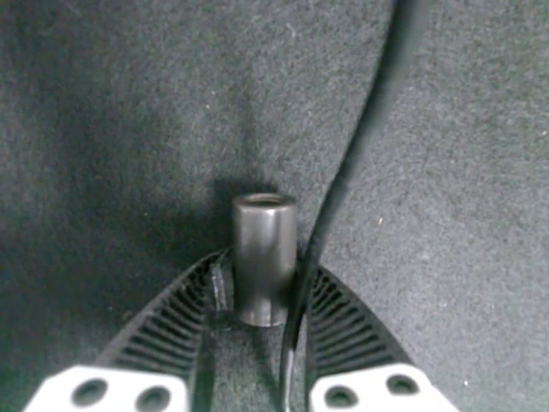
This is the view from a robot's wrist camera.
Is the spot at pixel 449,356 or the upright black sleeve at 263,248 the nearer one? the upright black sleeve at 263,248
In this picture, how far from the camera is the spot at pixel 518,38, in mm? 115 millimetres
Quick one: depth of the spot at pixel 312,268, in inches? 4 inches
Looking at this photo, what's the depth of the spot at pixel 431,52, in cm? 12 centimetres
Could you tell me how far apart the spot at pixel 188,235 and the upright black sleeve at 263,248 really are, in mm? 31 millimetres
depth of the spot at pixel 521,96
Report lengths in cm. 12 centimetres
